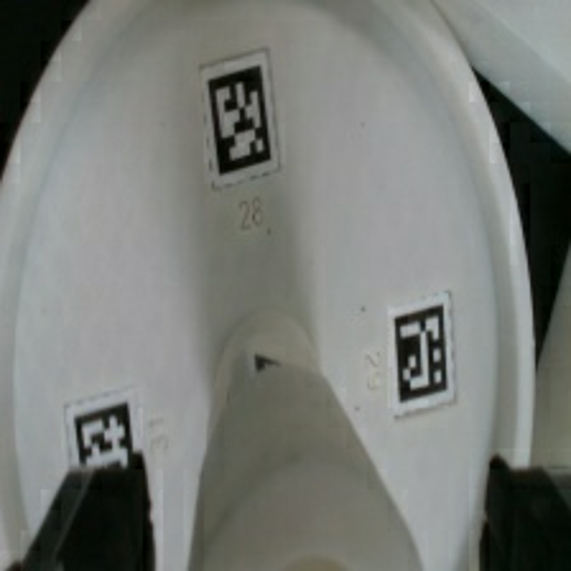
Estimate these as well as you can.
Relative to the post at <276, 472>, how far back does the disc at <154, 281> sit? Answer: ~3.3 inches
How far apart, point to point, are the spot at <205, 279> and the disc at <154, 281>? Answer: ~0.7 inches
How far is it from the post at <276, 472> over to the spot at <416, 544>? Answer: ~4.7 inches
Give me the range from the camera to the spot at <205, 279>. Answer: ~6.1 inches
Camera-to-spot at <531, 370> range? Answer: ~6.2 inches
